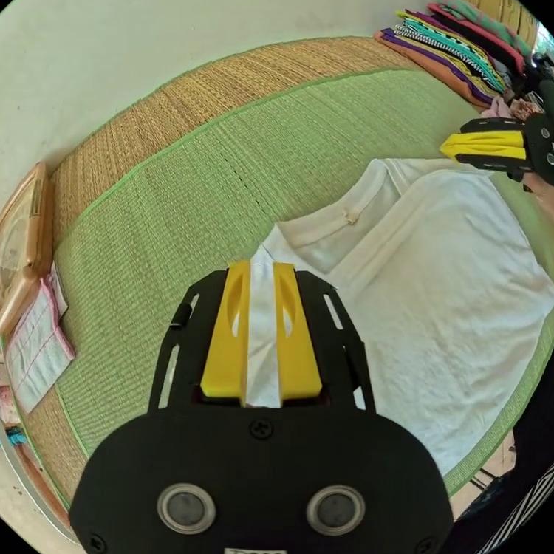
Input: What's the 3D distance the point at (204, 229) to the point at (374, 357)?
Output: 26.0 centimetres
Input: Distance from camera to the point at (124, 171) minus distance to the point at (110, 356): what is it?
Output: 6.7 centimetres
Input: is the point at (174, 166) closer than 54 centimetres to the camera
Output: yep
Input: How far back from the lens is the point at (204, 229)?
Output: 25.3 centimetres
Input: Give me the range from the camera to the point at (210, 110).
Output: 30.7 centimetres
Input: How far from the point at (124, 171) is the point at (269, 294)?
Output: 34.7 centimetres
Input: I need to know if the point at (269, 294) is closer than 15 centimetres to the camera.
Output: nope
